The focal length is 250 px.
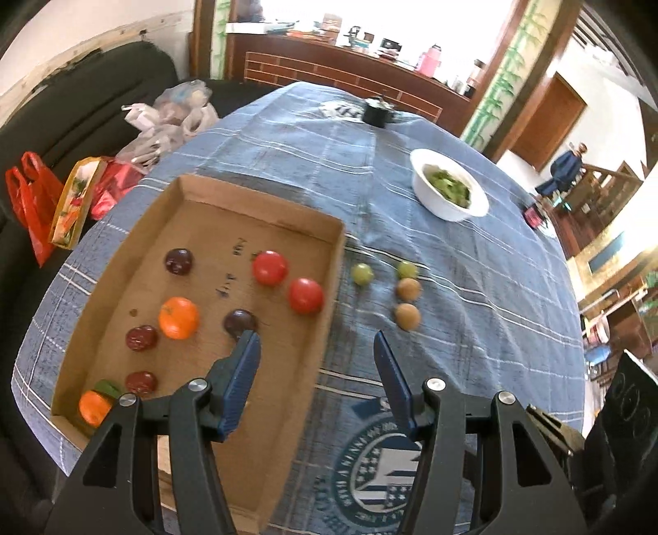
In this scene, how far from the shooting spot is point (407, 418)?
6.6 cm

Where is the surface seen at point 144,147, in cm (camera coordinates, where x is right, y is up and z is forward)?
(-54.9, 39.1, 60.4)

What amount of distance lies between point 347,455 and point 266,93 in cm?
128.6

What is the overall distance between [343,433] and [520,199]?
2.270 feet

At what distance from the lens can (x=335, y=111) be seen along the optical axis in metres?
0.475

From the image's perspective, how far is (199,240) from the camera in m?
0.256

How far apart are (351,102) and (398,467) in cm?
68.3

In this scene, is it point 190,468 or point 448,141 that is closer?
point 190,468

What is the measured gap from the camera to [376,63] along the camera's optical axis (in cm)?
79.2

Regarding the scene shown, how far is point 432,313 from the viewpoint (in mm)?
273

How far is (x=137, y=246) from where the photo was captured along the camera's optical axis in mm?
216

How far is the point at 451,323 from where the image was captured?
0.868 ft

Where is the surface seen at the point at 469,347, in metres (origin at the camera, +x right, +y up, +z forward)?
(0.179, -0.091, 0.249)

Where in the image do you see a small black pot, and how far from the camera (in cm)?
(377, 111), 45.7 cm

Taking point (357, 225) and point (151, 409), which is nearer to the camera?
point (151, 409)

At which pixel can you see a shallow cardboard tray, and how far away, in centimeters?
[198, 194], 27.3 centimeters

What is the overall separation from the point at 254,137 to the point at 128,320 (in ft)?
1.084

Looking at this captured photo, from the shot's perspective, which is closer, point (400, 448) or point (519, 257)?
point (400, 448)

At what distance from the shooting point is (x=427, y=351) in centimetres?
24.2
